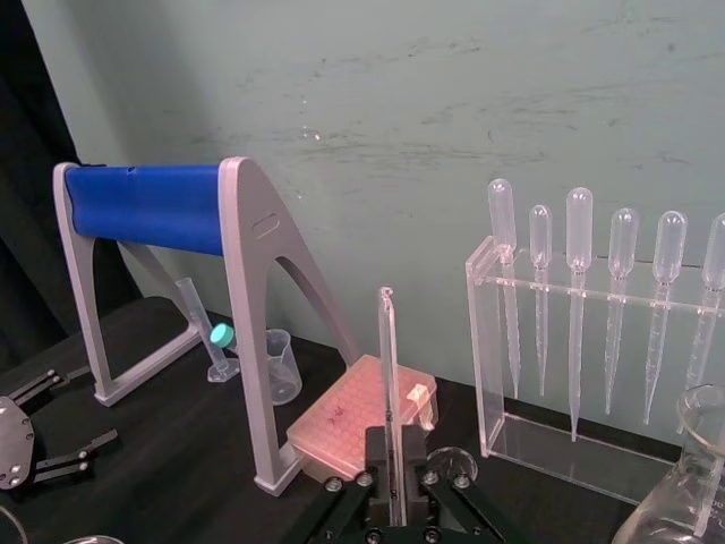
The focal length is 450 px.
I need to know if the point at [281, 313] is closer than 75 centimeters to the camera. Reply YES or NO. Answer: NO
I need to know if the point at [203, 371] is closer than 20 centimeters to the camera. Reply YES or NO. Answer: NO
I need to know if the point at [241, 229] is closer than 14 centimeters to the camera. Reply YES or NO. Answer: NO
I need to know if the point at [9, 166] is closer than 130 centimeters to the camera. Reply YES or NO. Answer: YES
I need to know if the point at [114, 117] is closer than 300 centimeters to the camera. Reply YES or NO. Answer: YES
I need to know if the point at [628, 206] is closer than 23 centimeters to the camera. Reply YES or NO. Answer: NO
